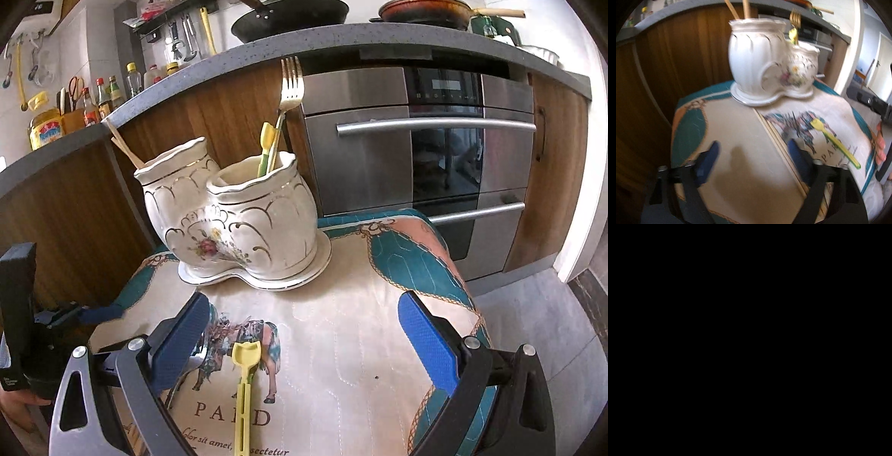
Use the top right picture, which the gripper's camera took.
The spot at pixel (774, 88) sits 179mm from the camera.
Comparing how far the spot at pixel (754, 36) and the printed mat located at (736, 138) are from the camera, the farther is the printed mat located at (736, 138).
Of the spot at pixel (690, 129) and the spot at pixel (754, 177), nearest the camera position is the spot at pixel (754, 177).
